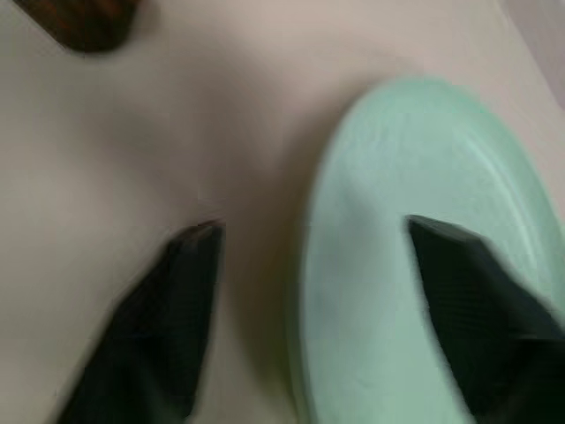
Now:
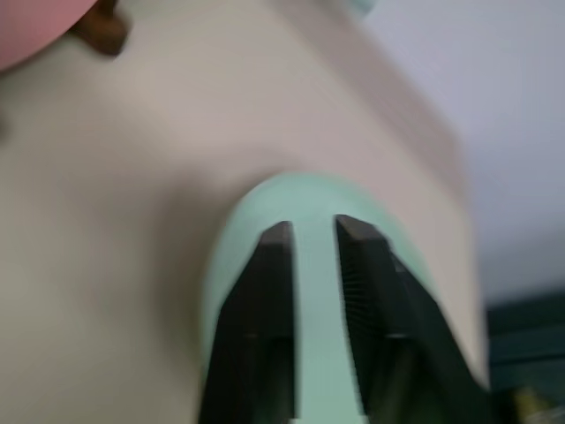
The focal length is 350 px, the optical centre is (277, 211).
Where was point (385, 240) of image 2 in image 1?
on the gripper
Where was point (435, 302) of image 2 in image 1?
on the gripper
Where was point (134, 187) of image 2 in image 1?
[302, 98]
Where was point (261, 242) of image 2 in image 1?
on the gripper
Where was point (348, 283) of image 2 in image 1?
on the gripper
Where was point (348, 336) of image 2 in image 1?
on the gripper
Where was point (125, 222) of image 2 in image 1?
[290, 143]
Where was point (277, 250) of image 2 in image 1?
on the gripper
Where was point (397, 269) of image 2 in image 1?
on the gripper
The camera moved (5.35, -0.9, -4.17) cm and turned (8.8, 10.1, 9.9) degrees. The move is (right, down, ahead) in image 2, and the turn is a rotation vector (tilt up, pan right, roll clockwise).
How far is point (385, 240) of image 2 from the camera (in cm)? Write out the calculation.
Same point in image 1: it moves with the camera, so can't triangulate
Depth by eye ≈ 7.7 cm
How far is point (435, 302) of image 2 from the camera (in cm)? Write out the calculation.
Same point in image 1: it moves with the camera, so can't triangulate
Depth by eye ≈ 6.6 cm
